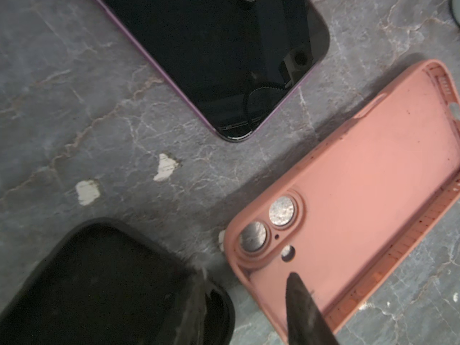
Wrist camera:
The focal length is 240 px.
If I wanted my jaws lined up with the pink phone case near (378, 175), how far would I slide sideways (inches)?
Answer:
2.9in to the right
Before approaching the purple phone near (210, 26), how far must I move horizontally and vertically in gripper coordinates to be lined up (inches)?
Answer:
0.5in to the left; 3.3in up
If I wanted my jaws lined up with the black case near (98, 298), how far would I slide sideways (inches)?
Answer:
2.2in to the left
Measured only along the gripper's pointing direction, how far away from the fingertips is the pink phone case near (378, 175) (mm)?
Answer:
48mm
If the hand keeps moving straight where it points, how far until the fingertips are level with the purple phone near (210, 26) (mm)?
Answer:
48mm
